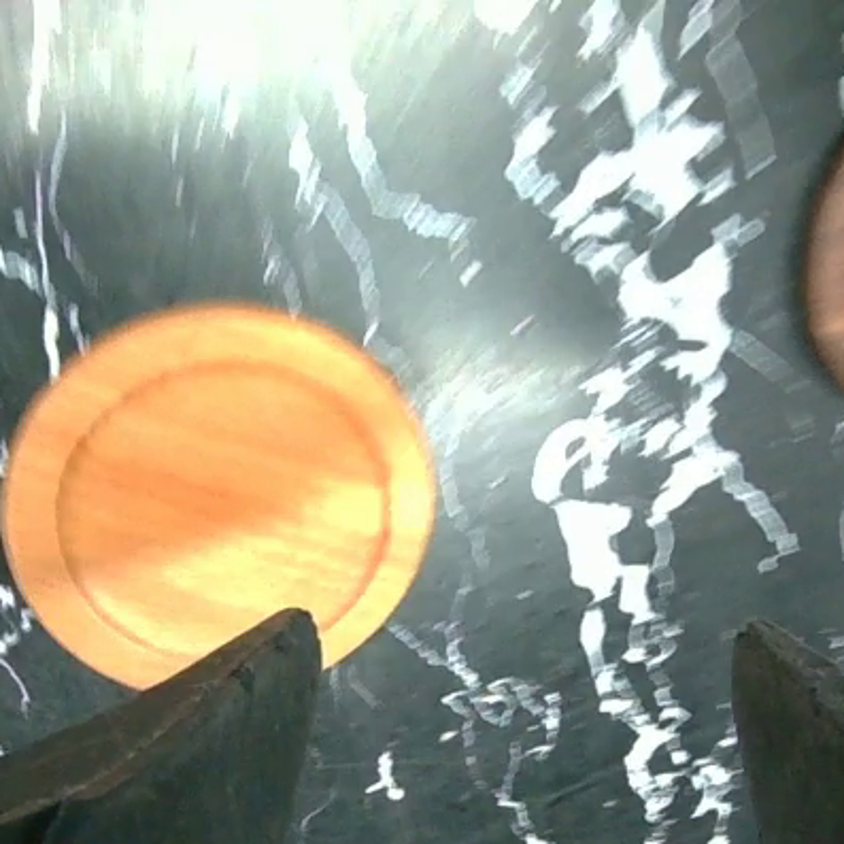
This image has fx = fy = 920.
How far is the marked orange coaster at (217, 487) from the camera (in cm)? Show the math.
Physical span ≈ 8.9 cm
Opposite edges: (2, 518), (430, 464)
Span in the image = sqrt((430 - 2)^2 + (518 - 464)^2) = 431 px
Depth = focal length * physical span / span in the image = 920 * 8.9 / 431 = 19.0 cm
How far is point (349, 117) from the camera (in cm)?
18.9
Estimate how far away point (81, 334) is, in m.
0.18
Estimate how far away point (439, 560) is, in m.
0.23
